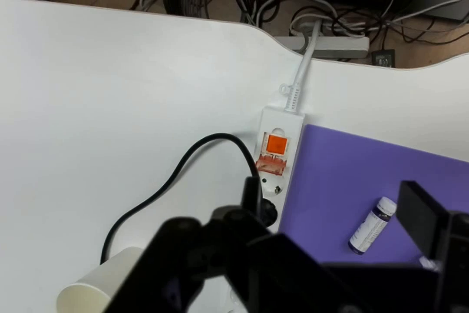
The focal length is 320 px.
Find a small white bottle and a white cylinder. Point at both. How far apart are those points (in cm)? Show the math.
Small white bottle: at (376, 221), depth ≈ 39.2 cm
White cylinder: at (84, 297), depth ≈ 39.5 cm
Offset across the image ≈ 37.2 cm
Depth offset = 39.5 − 39.2 = 0.3 cm
Distance = √(offset across the image² + depth offset²) = √(37.2² + 0.3²) = 37.2 cm
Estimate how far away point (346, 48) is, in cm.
100.8
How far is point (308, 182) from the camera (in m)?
0.416
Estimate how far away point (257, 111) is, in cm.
40.3
